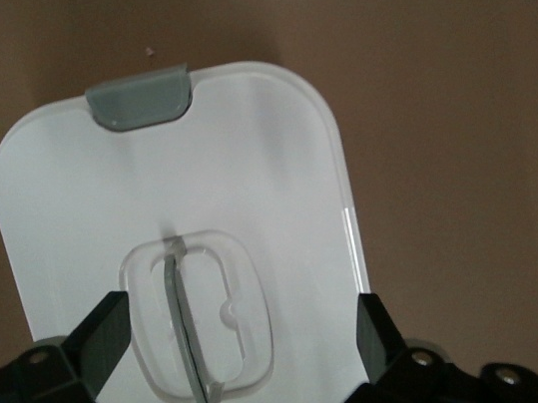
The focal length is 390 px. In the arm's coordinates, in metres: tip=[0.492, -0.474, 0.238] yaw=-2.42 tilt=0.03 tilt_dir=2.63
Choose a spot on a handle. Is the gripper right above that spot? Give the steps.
Handle: pixel (183, 319)
Where the gripper would land: (250, 245)
Offset right in the image ≈ -0.046 m
Offset up in the image ≈ -0.051 m
Image right, in the arm's axes = (cos(yaw), sin(yaw)) = (cos(-2.42), sin(-2.42)) = (-0.751, -0.661)
Image up, in the arm's axes = (-sin(yaw), cos(yaw)) = (0.661, -0.751)
Move = offset right × image right + offset up × image up = -0.046 × (-0.751, -0.661) + (-0.051) × (0.661, -0.751) = (0.001, 0.069) m
Goal = tip + move = (0.492, -0.474) + (0.001, 0.069) = (0.493, -0.405) m
Length of the move = √(0.001² + 0.069²) = 0.069 m
Lined up (within 0.02 m)? 0.069 ≥ 0.02, so no
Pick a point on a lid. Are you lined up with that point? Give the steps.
Lid: pixel (245, 164)
Where the gripper would land: (250, 245)
Offset right in the image ≈ -0.002 m
Offset up in the image ≈ 0.055 m
Image right, in the arm's axes = (cos(yaw), sin(yaw)) = (cos(-2.42), sin(-2.42)) = (-0.751, -0.661)
Image up, in the arm's axes = (-sin(yaw), cos(yaw)) = (0.661, -0.751)
Move = offset right × image right + offset up × image up = -0.002 × (-0.751, -0.661) + 0.055 × (0.661, -0.751) = (0.038, -0.040) m
Goal = tip + move = (0.492, -0.474) + (0.038, -0.040) = (0.530, -0.514) m
Length of the move = √(0.038² + (-0.040)²) = 0.055 m
Lined up (within 0.02 m)? 0.055 ≥ 0.02, so no
